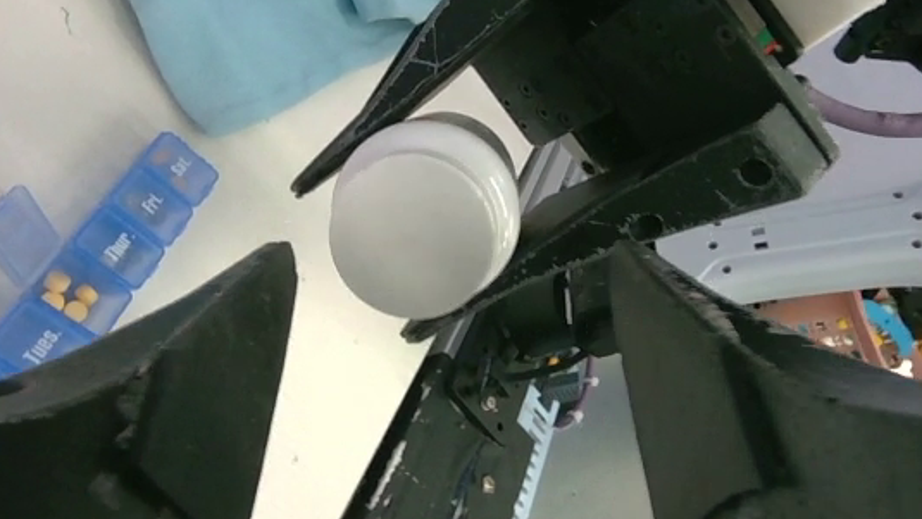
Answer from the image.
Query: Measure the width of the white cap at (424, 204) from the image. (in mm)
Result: About 43mm.
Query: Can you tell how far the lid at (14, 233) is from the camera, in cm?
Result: Looks like 27.4cm.
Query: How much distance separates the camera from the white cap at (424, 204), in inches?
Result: Depth: 6.0in.
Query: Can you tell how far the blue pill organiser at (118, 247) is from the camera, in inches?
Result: The depth is 12.5in.
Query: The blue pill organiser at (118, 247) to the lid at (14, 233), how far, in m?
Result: That's roughly 0.050m.
